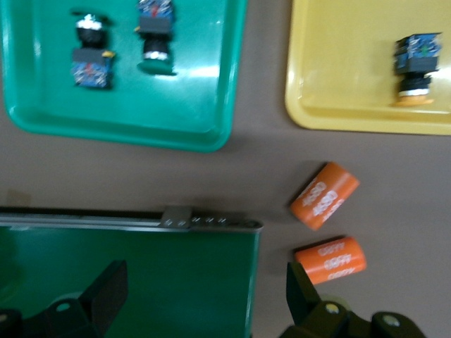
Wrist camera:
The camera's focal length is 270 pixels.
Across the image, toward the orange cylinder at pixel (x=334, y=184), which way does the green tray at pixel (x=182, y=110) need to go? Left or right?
right

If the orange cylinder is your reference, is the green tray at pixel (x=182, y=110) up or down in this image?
up

